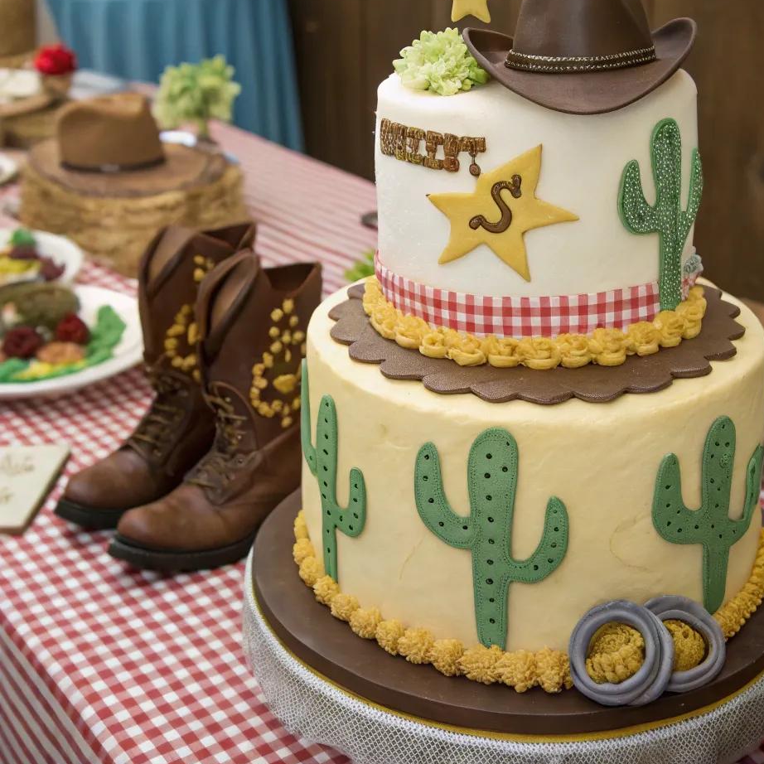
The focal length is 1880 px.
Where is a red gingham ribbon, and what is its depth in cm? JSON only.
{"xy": [522, 307], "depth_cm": 98.3}
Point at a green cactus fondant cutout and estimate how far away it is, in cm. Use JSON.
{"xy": [489, 526], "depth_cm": 95.0}
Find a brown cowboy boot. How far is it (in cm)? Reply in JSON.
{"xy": [242, 420], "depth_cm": 113.7}
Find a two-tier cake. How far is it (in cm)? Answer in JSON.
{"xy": [534, 389], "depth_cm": 96.0}
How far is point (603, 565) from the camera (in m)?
0.95
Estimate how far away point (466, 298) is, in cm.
99.1
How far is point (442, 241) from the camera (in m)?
0.99
